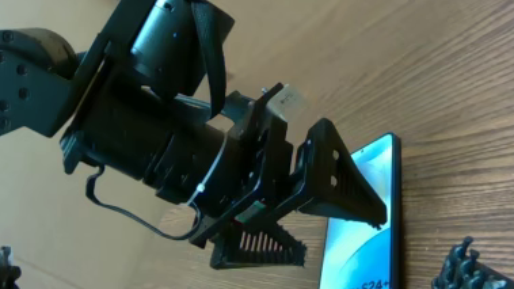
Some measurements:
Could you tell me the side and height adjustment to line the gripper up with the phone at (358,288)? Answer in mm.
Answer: Slide 94 millimeters right and 176 millimeters down.
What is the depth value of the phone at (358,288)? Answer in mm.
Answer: 316 millimeters from the camera.
